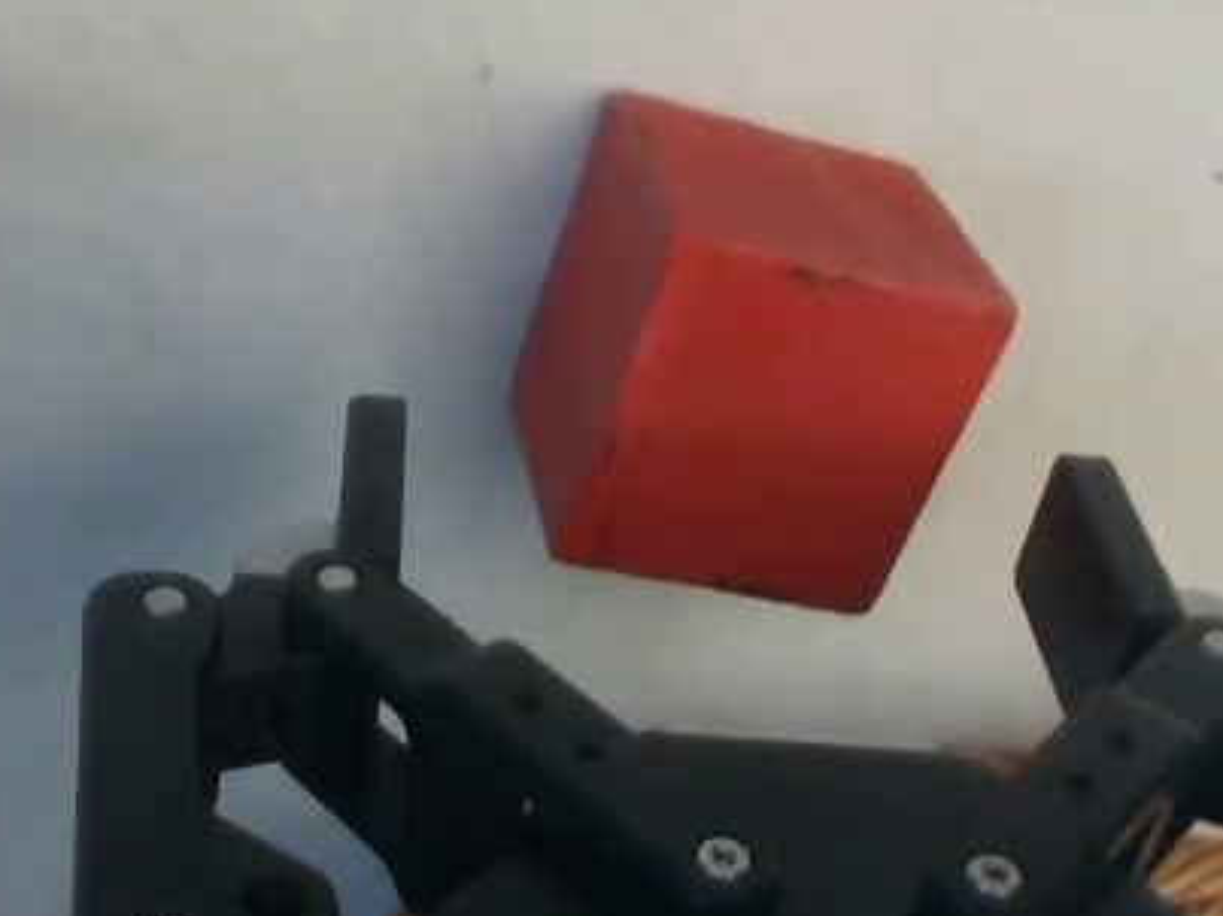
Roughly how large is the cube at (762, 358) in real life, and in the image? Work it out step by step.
True span: about 6.5 cm
Opposite edges: (701, 584), (821, 145)
Span in the image = sqrt((821 - 701)^2 + (584 - 145)^2) = 455 px
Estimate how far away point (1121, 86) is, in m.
0.270
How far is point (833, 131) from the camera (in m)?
0.268
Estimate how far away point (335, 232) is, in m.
0.268
